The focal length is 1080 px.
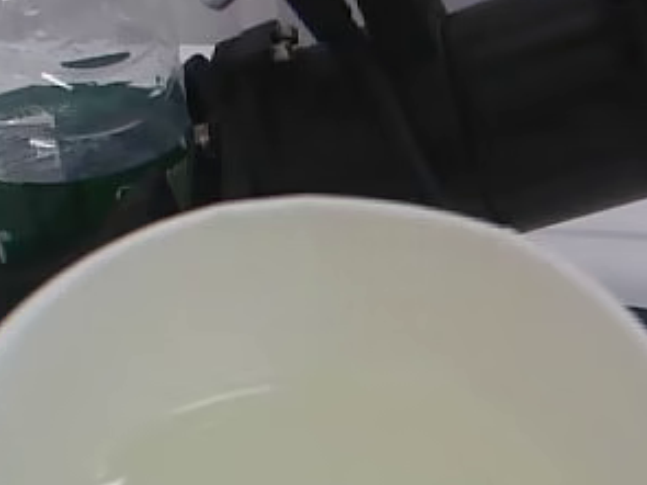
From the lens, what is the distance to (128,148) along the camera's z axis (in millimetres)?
236

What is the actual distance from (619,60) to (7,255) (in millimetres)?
140

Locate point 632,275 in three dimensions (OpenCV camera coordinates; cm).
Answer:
(10.0, 1.1, 35.2)

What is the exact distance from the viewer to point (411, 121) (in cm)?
23.8

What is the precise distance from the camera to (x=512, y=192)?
9.58 inches

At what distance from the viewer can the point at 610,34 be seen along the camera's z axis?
231 millimetres

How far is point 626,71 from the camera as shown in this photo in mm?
230

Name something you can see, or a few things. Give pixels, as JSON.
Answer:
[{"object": "paper cup", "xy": [330, 466]}]

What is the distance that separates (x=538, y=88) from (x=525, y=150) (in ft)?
0.044

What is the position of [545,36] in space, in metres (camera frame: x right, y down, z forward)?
(0.047, -0.044, 0.235)

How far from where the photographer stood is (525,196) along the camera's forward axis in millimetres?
245

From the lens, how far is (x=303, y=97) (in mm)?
243

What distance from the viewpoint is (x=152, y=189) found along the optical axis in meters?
0.239
